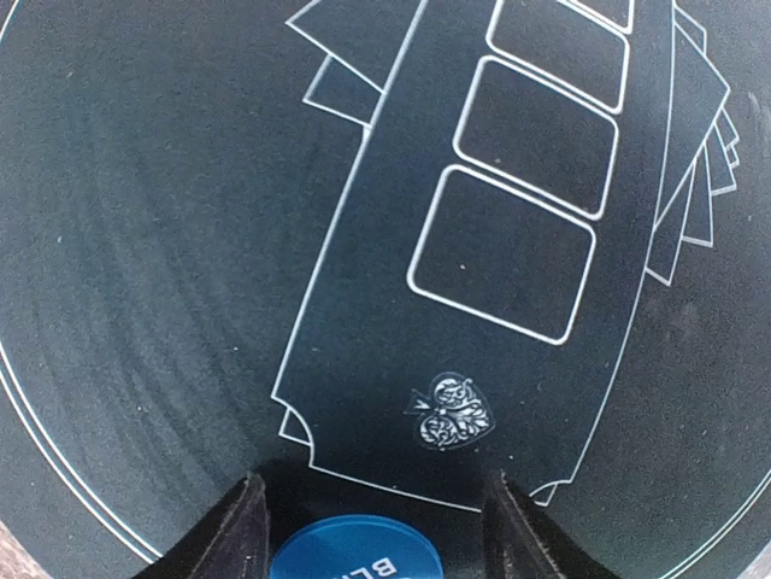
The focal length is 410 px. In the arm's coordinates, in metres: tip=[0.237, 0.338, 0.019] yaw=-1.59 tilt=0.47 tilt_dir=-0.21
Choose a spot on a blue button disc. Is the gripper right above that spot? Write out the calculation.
Blue button disc: pixel (352, 545)
Where the gripper would land: (375, 494)
Error right in the image ≈ -0.007 m
Error up in the image ≈ -0.012 m
Image right, in the arm's axes = (cos(yaw), sin(yaw)) = (cos(-1.59), sin(-1.59)) = (-0.019, -1.000)
Image up, in the arm's axes = (-sin(yaw), cos(yaw)) = (1.000, -0.019)
Move = error right · image right + error up · image up = -0.007 · (-0.019, -1.000) + (-0.012) · (1.000, -0.019) = (-0.012, 0.007) m
New position = tip + move = (0.237, 0.338) + (-0.012, 0.007) = (0.225, 0.345) m
Distance to move = √((-0.012)² + 0.007²) = 0.014 m
Lined up (within 0.02 m)? 0.014 < 0.02, so yes
